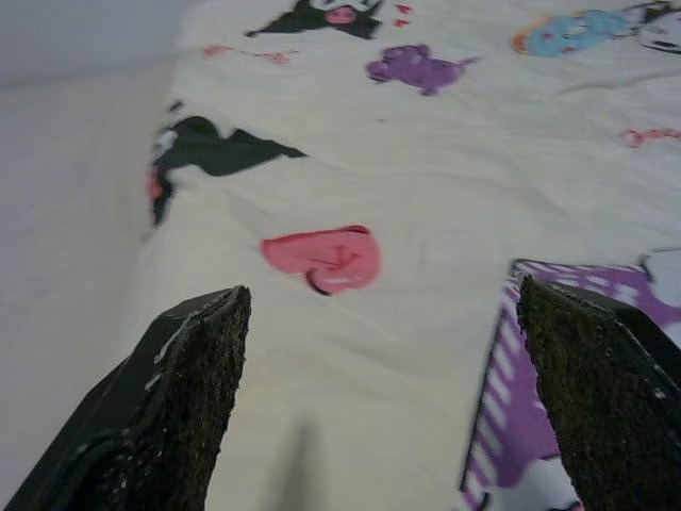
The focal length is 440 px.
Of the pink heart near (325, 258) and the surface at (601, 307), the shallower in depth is the surface at (601, 307).
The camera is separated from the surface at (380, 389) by 22 cm.
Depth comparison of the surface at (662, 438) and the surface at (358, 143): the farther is the surface at (358, 143).
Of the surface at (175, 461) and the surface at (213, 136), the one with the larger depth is the surface at (213, 136).
